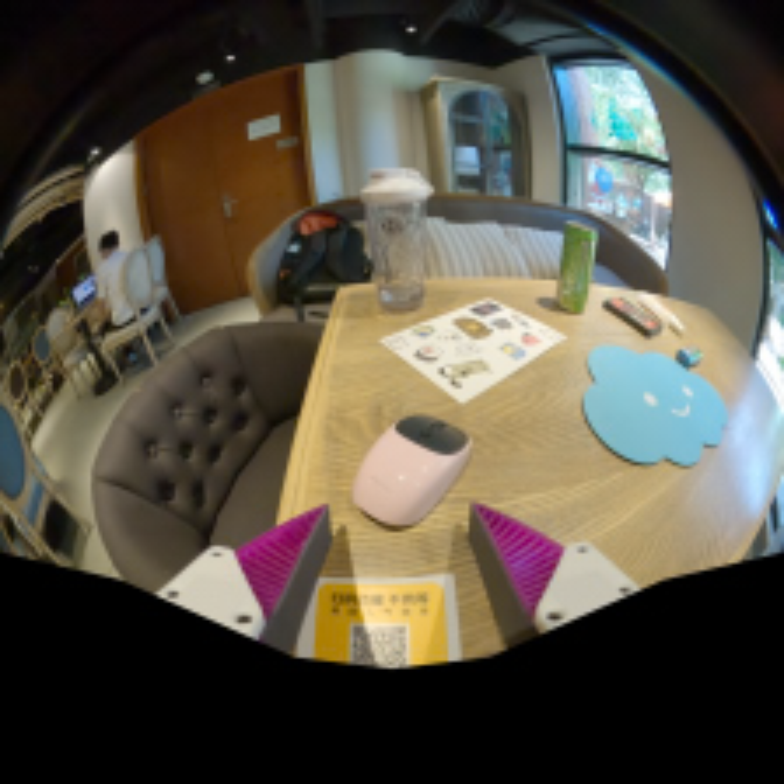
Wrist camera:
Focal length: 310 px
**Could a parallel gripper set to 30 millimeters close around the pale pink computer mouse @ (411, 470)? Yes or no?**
No

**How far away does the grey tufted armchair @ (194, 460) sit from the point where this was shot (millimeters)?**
482 millimeters

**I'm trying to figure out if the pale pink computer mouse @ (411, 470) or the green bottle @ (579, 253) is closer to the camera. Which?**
The pale pink computer mouse

